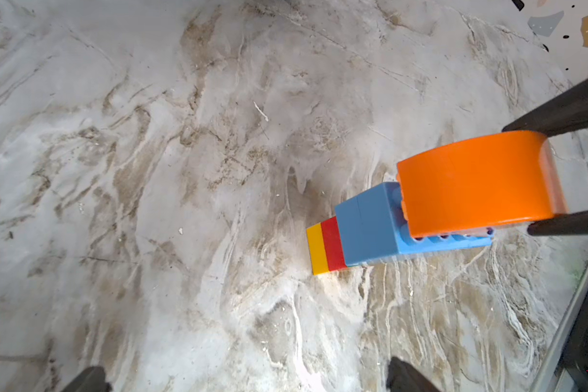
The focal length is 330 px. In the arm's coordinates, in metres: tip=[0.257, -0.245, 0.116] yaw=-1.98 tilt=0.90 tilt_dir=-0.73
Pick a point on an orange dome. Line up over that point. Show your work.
Orange dome: at (475, 182)
Going straight down, the gripper lands at: (180, 355)
Error right in the image ≈ 0.080 m
Error up in the image ≈ 0.060 m
Image right, in the arm's axes = (cos(yaw), sin(yaw)) = (cos(-1.98), sin(-1.98)) = (-0.398, -0.917)
Image up, in the arm's axes = (-sin(yaw), cos(yaw)) = (0.917, -0.398)
Move = error right × image right + error up × image up = 0.080 × (-0.398, -0.917) + 0.060 × (0.917, -0.398) = (0.023, -0.097) m
Goal = tip + move = (0.257, -0.245) + (0.023, -0.097) = (0.280, -0.342) m
Distance to move = √(0.023² + (-0.097)²) = 0.100 m
Lined up to begin with (within 0.02 m)? 0.100 ≥ 0.02, so no
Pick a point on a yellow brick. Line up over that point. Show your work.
Yellow brick: at (315, 248)
Going straight down, the gripper lands at: (180, 355)
Error right in the image ≈ 0.088 m
Error up in the image ≈ 0.062 m
Image right, in the arm's axes = (cos(yaw), sin(yaw)) = (cos(-1.98), sin(-1.98)) = (-0.398, -0.917)
Image up, in the arm's axes = (-sin(yaw), cos(yaw)) = (0.917, -0.398)
Move = error right × image right + error up × image up = 0.088 × (-0.398, -0.917) + 0.062 × (0.917, -0.398) = (0.022, -0.105) m
Goal = tip + move = (0.257, -0.245) + (0.022, -0.105) = (0.279, -0.350) m
Distance to move = √(0.022² + (-0.105)²) = 0.107 m
Lined up to begin with (within 0.02 m)? 0.107 ≥ 0.02, so no
